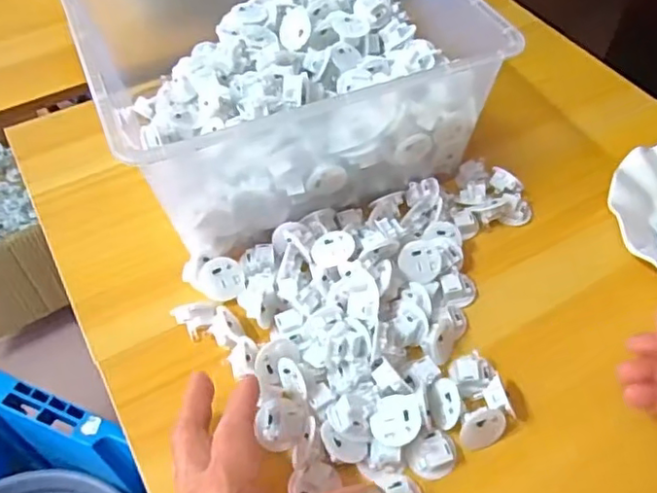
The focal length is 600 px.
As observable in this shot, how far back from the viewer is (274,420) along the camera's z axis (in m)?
0.388

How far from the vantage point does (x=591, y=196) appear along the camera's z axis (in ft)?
1.679

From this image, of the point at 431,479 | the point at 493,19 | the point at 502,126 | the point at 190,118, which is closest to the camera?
the point at 431,479

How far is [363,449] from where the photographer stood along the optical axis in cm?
37.7

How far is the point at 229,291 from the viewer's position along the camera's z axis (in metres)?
0.462

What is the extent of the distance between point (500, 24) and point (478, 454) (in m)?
0.314

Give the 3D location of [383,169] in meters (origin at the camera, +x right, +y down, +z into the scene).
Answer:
(0.048, -0.066, 0.513)

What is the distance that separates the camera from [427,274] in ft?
1.478

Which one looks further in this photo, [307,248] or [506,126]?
[506,126]

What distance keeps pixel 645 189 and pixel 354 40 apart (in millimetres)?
295

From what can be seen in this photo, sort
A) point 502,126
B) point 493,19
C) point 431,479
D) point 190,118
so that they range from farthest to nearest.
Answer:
point 502,126
point 190,118
point 493,19
point 431,479

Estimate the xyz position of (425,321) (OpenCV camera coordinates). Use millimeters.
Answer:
(69, 53, 418)

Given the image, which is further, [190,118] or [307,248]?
[190,118]

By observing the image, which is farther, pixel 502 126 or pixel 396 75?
pixel 502 126

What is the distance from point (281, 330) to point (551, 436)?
0.202 metres

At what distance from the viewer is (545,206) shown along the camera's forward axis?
0.521 m

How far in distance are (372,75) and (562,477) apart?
33.3 centimetres

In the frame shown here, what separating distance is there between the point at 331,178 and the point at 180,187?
4.49 inches

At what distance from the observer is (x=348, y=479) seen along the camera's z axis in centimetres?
37.9

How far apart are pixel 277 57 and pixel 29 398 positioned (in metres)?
0.461

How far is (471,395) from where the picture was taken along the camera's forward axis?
0.408m

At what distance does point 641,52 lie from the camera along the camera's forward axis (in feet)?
3.898

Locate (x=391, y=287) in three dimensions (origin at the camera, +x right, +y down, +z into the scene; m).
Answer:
(0.047, 0.030, 0.436)
